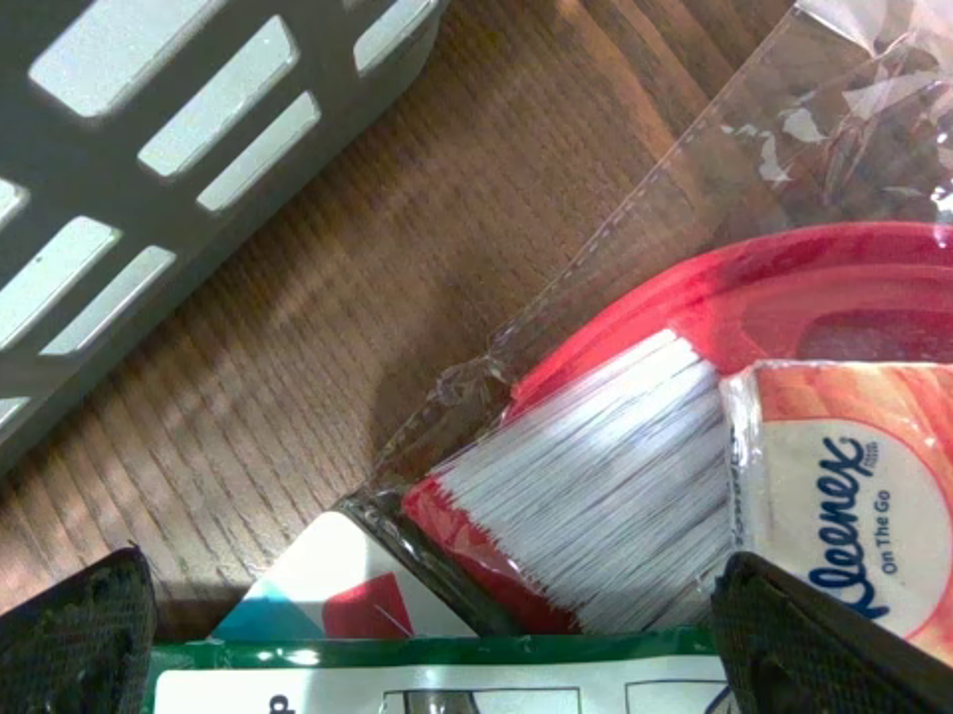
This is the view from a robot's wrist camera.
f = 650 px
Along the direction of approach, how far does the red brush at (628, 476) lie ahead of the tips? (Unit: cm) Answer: 4.8 centimeters
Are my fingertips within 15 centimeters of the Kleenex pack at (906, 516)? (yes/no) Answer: yes
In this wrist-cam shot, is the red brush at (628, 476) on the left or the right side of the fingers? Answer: right
